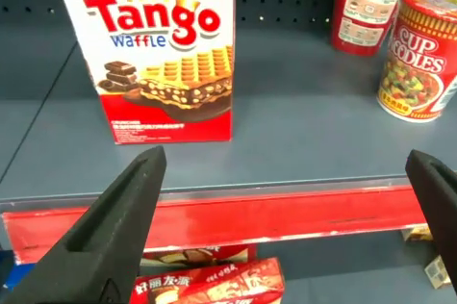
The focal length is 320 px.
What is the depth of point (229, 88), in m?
0.251
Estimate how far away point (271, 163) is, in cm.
27.1
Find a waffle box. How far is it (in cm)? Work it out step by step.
Location: (155, 38)
Edges: (88, 69), (233, 69)
Apparent size = 233 − 88 = 145 px
Physical size ≈ 10.3 cm
Distance from the camera = focal length × physical size ÷ apparent size = 320 × 10.3 ÷ 145 = 22.7 cm
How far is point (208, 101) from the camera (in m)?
0.256
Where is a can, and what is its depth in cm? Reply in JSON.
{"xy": [450, 26], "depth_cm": 25.0}
